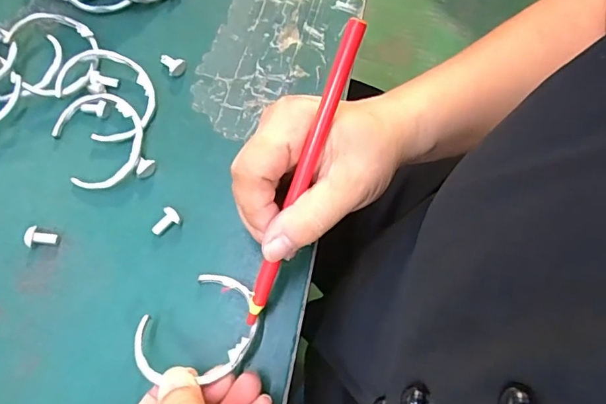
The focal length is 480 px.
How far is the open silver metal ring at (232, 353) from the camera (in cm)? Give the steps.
Edges: (135, 330), (257, 330)
True span parallel to the image plane ≈ 6.5 cm
Apparent span = 257 - 135 = 122 px
Depth = focal length × true span / apparent span = 480 × 6.5 / 122 = 25.6 cm
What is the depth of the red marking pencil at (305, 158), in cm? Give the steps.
Edges: (360, 19), (249, 326)
True span parallel to the image plane ≈ 16.5 cm
Apparent span = √((360 - 249)² + (326 - 19)²) = 326 px
Depth = focal length × true span / apparent span = 480 × 16.5 / 326 = 24.3 cm
